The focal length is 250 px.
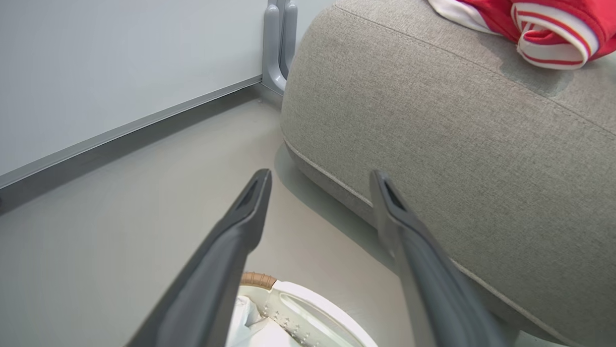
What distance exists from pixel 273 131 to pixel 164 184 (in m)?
0.261

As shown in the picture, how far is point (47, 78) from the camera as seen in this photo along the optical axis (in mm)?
298

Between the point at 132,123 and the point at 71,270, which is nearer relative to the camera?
the point at 71,270

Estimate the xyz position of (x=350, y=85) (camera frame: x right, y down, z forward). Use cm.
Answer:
(5.0, -10.3, 28.3)

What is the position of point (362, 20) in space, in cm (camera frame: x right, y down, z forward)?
(6.2, -17.4, 27.0)

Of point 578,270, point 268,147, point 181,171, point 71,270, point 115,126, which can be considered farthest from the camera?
point 268,147

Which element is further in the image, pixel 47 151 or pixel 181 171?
pixel 181 171

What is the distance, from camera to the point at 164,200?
423 millimetres

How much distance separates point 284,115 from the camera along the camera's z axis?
39.2cm

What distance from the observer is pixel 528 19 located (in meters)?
0.194

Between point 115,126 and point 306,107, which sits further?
point 115,126

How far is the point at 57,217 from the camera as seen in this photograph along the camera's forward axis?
0.368 meters

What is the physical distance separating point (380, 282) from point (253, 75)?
1.732 ft

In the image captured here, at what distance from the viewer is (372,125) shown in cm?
28.6

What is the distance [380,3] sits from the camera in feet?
0.901

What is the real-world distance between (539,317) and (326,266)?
277mm

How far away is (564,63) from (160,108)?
0.560 meters

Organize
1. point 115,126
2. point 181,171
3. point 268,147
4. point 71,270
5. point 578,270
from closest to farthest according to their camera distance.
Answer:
point 578,270 → point 71,270 → point 115,126 → point 181,171 → point 268,147

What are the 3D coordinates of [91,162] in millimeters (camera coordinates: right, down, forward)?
(-395, -21, 443)

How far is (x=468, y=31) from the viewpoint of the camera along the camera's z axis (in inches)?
9.47

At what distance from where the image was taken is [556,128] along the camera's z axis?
0.202 metres

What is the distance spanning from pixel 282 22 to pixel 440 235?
0.556 meters

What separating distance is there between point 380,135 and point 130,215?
0.401 metres
